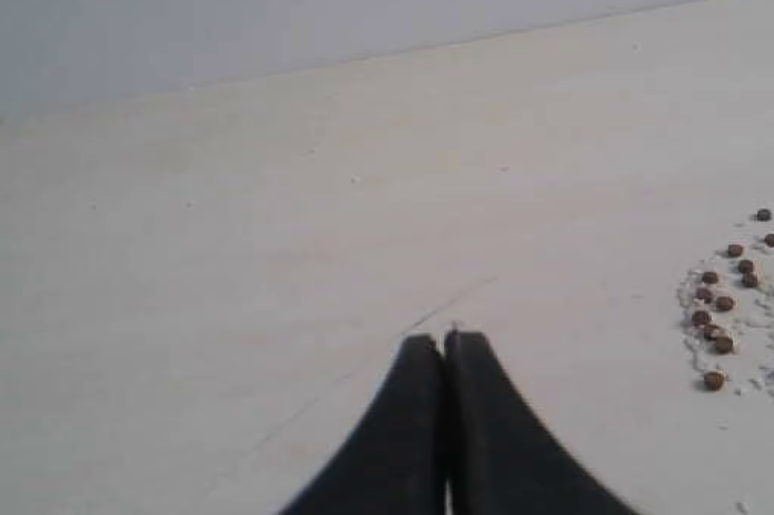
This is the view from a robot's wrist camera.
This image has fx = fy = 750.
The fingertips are 182 mm off the table.
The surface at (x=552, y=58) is 0 mm above the table.
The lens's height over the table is 274 mm.
